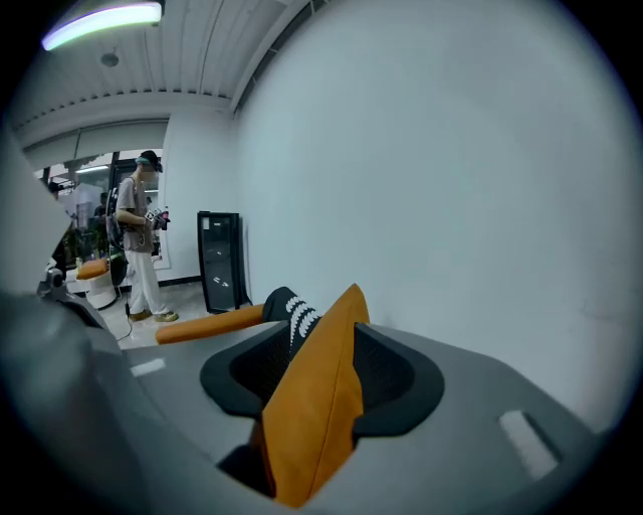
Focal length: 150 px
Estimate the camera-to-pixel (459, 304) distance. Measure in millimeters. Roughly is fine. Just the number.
241
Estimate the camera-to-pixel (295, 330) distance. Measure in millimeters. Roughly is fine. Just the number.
570
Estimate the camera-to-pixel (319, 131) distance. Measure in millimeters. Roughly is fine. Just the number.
495
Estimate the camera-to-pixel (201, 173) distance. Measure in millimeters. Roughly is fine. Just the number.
1559
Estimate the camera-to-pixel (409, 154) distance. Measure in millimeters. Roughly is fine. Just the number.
287
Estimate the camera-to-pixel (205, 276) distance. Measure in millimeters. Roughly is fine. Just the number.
1255
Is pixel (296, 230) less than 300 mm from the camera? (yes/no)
no
